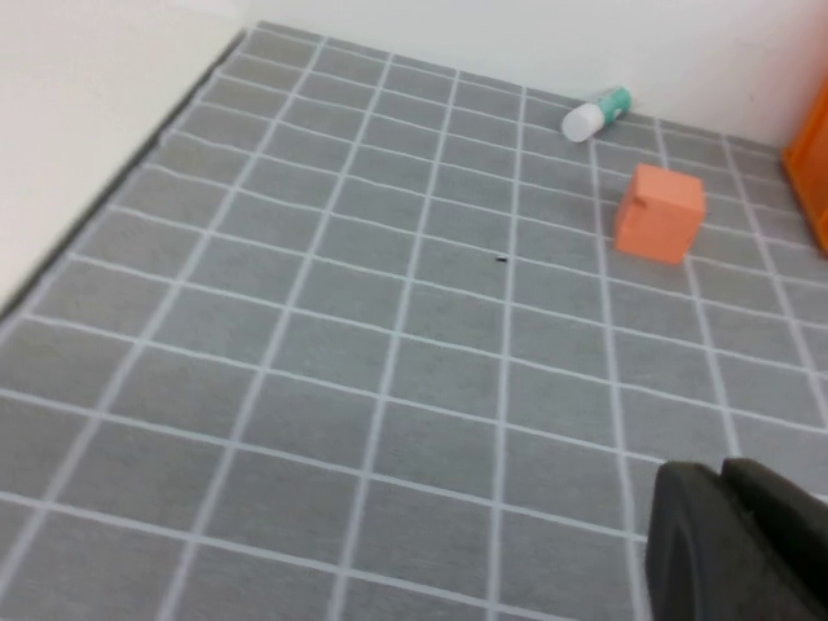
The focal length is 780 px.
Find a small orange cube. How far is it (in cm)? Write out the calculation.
Pixel: (660, 216)
Opposite edges: (649, 257), (672, 171)
Apparent size = √((672 - 649)² + (257 - 171)²) = 89 px
Real size ≈ 5.0 cm
Distance = focal length · real size / apparent size = 780 · 5.0 / 89 = 43.8 cm
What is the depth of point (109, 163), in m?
0.421
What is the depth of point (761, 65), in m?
0.559
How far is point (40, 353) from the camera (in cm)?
30.4
